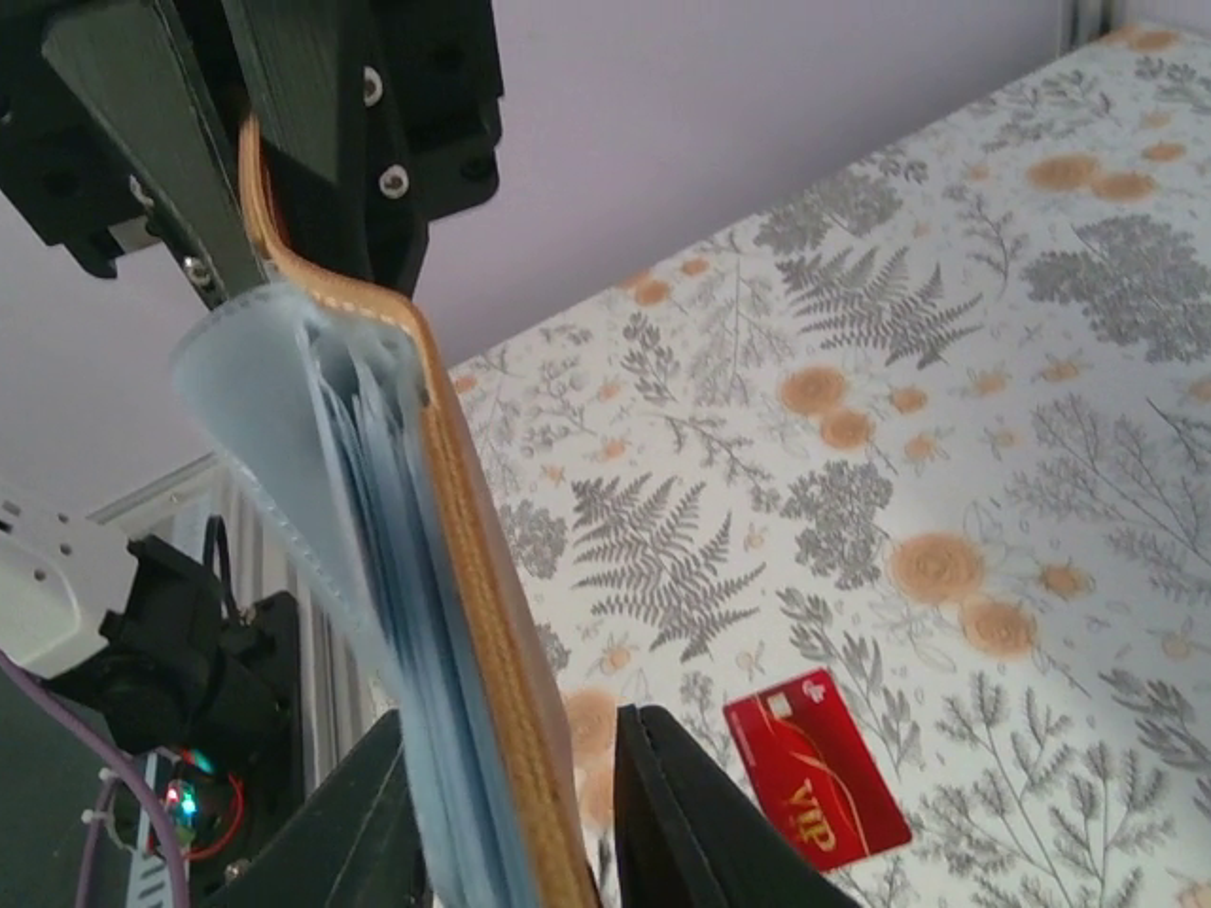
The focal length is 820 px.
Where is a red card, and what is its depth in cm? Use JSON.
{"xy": [825, 799], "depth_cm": 35.4}
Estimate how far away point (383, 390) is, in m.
0.083
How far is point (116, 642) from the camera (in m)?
0.383
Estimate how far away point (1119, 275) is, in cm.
47.0
